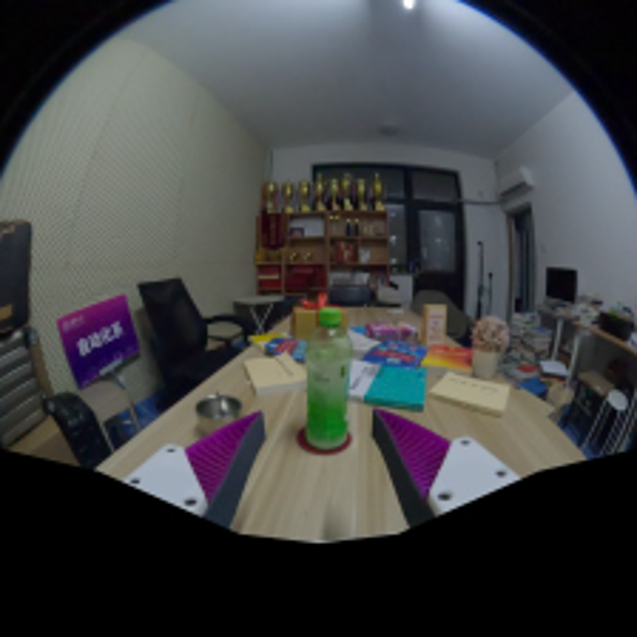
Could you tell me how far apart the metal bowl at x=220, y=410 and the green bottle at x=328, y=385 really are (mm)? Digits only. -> 180
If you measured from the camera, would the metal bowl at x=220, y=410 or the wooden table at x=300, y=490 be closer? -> wooden table
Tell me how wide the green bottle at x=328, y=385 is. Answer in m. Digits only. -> 0.051
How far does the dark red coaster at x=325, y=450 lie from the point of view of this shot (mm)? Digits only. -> 335
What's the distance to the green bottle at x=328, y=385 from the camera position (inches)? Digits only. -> 12.1
